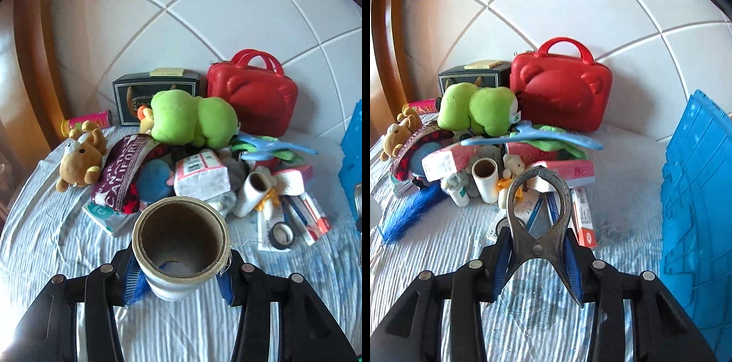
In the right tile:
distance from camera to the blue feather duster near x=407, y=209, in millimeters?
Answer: 288 mm
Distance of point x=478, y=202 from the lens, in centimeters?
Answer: 34.6 cm
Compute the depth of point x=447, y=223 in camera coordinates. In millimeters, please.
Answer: 302 mm
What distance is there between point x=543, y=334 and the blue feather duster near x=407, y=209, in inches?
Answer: 15.2 in
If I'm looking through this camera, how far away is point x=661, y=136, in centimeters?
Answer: 61.8 cm
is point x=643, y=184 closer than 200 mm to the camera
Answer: Nope
